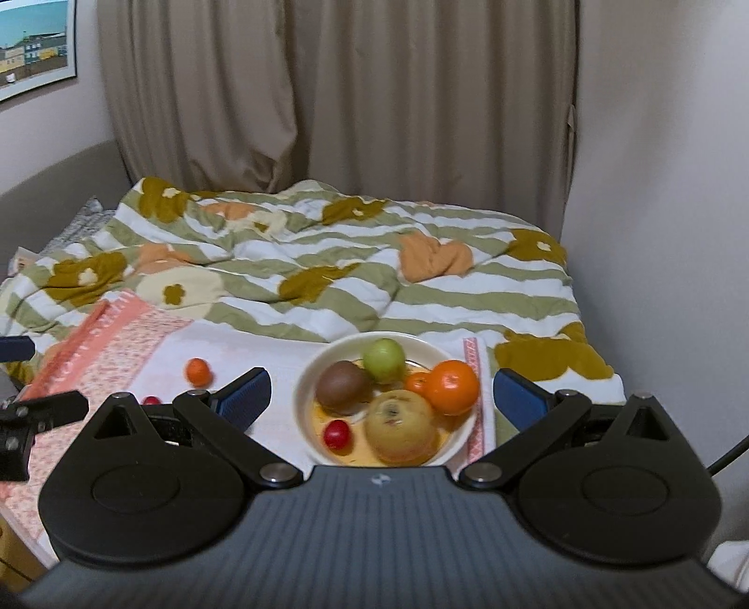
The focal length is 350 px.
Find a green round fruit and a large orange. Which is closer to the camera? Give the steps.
Green round fruit: at (383, 360), depth ≈ 38.7 cm
Large orange: at (451, 385), depth ≈ 33.2 cm
Compare the depths: 33.2 < 38.7
Closer to the camera: large orange
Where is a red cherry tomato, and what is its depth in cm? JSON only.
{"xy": [336, 434], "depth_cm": 32.8}
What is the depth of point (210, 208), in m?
1.149
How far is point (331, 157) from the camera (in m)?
1.420
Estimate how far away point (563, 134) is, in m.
1.090
